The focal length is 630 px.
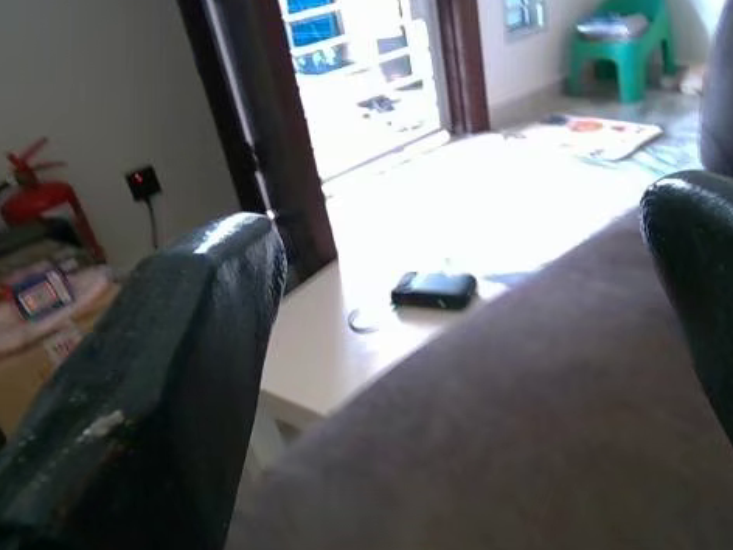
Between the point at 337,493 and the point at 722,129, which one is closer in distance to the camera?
the point at 337,493

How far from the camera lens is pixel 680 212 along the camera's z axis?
0.284 feet

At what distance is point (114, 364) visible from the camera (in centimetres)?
6.3

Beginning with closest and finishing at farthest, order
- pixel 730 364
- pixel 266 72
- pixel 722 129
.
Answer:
pixel 730 364 < pixel 722 129 < pixel 266 72

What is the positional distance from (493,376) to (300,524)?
156 millimetres

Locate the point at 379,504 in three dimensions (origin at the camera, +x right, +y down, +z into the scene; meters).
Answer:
(0.008, 0.131, 0.363)

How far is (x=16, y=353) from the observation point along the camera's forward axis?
901 mm

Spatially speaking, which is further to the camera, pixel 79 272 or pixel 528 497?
pixel 79 272

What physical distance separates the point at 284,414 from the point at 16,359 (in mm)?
386

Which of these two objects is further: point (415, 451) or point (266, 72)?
point (266, 72)

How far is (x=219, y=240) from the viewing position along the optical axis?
83mm

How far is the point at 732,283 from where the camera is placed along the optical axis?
7.4cm

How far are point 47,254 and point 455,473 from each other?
0.959 metres

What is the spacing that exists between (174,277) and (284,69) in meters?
0.940

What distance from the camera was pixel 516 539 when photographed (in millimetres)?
343

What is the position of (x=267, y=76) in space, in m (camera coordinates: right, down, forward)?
(-0.150, -0.302, 0.953)

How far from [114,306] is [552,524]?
13.32 inches

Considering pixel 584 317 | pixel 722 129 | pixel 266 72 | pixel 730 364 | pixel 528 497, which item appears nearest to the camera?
pixel 730 364

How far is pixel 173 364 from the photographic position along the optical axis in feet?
0.205

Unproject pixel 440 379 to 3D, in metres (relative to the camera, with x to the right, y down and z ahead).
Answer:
(0.051, 0.073, 0.435)

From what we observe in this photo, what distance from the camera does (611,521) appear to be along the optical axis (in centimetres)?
35.5

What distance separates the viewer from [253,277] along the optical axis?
88 mm

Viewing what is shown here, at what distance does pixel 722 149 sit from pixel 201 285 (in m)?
0.719
